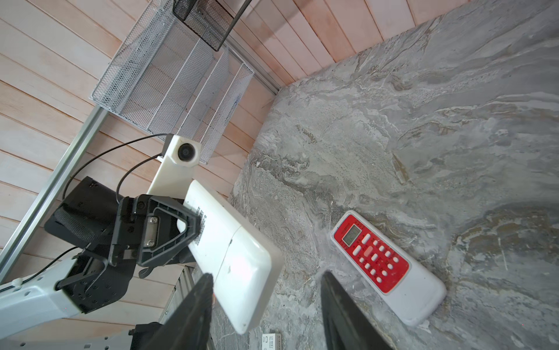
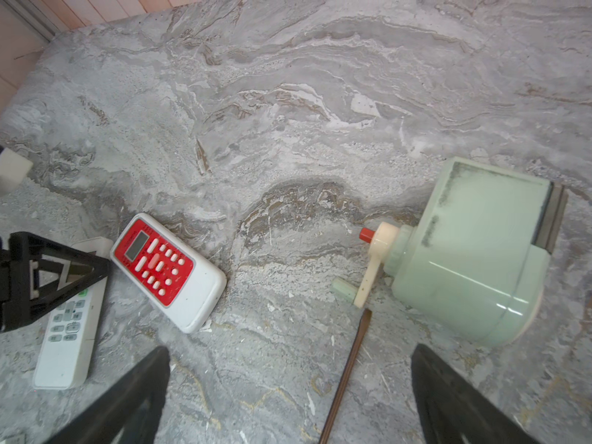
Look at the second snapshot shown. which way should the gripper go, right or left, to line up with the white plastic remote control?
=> left
